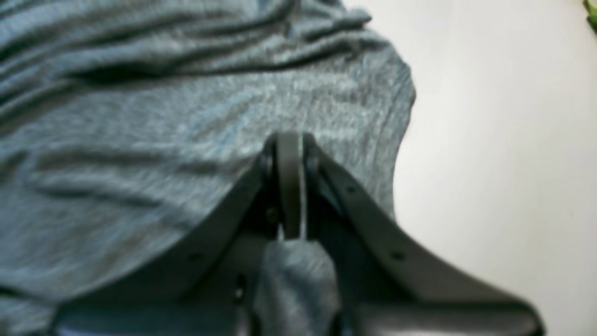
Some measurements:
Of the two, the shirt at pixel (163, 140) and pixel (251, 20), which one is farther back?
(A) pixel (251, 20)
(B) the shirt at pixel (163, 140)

(A)

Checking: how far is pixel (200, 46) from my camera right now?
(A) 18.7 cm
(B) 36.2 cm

(A)

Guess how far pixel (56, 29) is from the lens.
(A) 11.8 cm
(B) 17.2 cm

(B)

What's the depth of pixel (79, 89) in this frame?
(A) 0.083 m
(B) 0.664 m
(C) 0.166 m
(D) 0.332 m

(C)

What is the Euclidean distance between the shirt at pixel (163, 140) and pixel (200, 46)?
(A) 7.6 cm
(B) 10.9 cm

(A)

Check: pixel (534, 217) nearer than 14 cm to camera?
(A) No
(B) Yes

(A)

